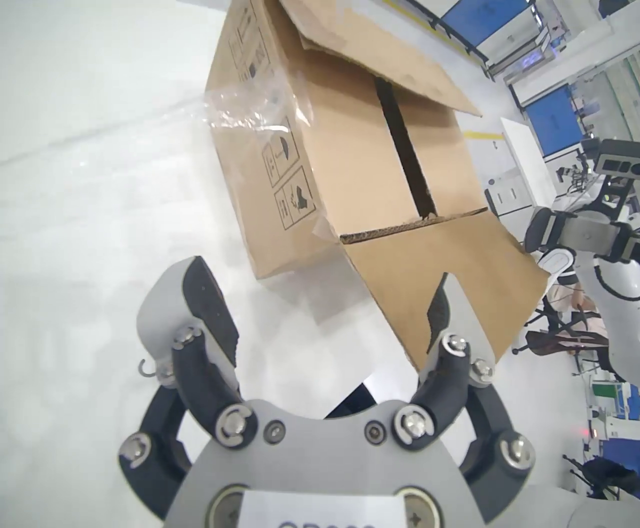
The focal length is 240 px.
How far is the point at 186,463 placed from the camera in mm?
66

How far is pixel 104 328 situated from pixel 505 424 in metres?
0.283

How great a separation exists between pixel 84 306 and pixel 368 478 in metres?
0.263

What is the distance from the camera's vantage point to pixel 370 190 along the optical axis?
0.196m

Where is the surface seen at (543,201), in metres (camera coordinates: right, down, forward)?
(1.268, -0.364, 1.332)

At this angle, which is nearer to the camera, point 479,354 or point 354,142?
point 479,354

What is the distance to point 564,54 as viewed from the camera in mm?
3801

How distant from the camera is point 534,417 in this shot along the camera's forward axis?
220.6 cm

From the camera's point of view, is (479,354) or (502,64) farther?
(502,64)

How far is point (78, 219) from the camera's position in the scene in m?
0.204

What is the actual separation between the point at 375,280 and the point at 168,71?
1.155 feet

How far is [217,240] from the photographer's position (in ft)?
0.893

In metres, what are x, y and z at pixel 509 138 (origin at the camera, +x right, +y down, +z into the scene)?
(1.001, -0.686, 1.249)

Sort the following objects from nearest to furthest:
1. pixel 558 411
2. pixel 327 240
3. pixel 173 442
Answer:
pixel 173 442 < pixel 327 240 < pixel 558 411

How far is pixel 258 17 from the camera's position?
0.569 feet

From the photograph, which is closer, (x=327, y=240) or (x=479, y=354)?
(x=479, y=354)

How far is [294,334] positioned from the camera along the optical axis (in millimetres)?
304

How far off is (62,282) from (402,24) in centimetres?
352.4

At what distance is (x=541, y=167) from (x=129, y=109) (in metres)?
2.210

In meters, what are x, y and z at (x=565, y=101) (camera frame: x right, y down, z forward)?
(4.837, -3.304, 4.298)

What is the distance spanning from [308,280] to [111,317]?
0.213 m

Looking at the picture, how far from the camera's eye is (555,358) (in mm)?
2855

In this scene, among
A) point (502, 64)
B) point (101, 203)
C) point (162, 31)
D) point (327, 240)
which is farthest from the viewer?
point (502, 64)
